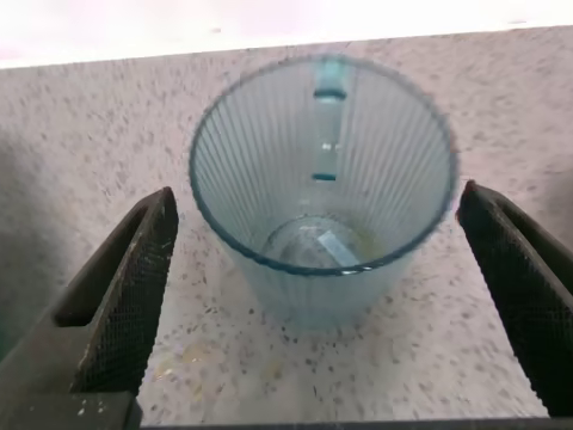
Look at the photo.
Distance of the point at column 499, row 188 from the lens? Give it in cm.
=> 23.8 cm.
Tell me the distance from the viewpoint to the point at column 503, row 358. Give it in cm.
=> 19.1 cm.
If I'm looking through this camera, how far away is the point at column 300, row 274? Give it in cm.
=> 11.0 cm.
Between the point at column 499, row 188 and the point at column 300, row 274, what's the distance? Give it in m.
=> 0.185 m.
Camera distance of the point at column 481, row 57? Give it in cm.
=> 29.2 cm.
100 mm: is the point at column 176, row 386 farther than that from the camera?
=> Yes.
